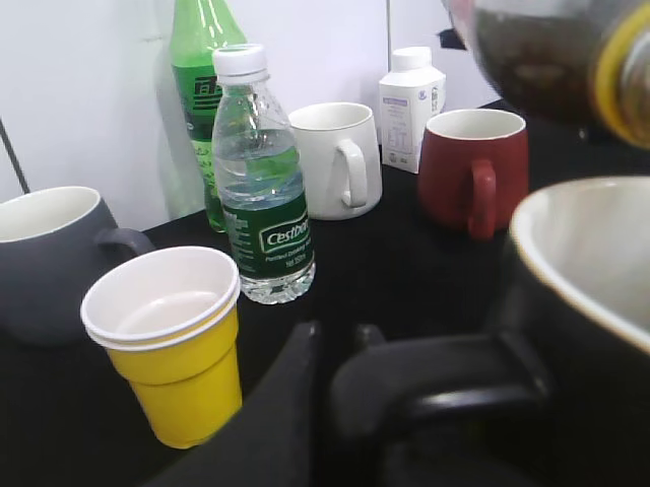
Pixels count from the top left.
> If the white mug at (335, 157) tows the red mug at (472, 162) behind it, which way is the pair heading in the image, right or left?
left
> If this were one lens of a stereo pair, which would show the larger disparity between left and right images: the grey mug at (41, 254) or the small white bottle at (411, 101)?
the grey mug
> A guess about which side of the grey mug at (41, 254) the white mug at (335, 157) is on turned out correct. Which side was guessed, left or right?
right
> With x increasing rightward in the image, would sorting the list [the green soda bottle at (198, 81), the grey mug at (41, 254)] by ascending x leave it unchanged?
no
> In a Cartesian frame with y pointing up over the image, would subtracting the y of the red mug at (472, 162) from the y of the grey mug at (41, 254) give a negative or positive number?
negative
